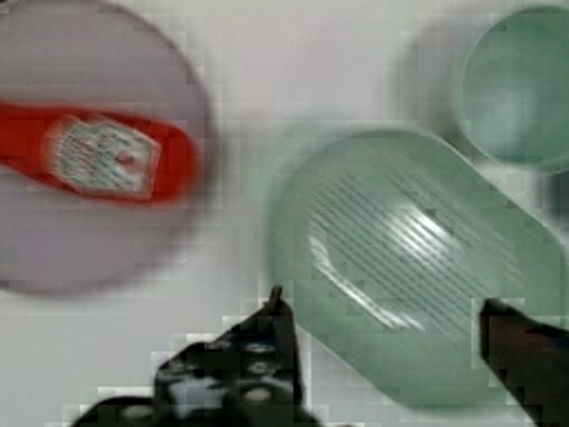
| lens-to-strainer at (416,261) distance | 548 mm. |
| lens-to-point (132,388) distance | 570 mm. |
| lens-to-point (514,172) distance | 578 mm. |
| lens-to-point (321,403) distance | 581 mm. |
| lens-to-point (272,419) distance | 102 mm. |
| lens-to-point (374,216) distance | 549 mm. |
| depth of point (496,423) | 586 mm. |
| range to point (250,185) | 574 mm. |
